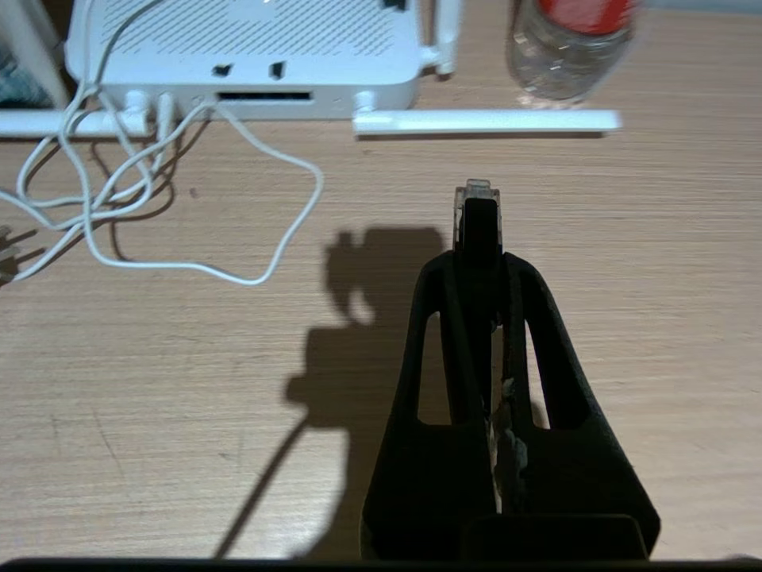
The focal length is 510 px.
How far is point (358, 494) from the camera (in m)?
0.271
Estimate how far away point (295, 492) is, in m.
0.269
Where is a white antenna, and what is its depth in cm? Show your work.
Pixel: (485, 121)
Endpoints: (352, 123), (620, 120)
Span in the image = √((620 − 352)² + (123 − 120)²) = 268 px
Physical span ≈ 17.5 cm
Depth = focal length × physical span ÷ span in the image = 510 × 17.5 ÷ 268 = 33.3 cm
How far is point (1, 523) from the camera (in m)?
0.257
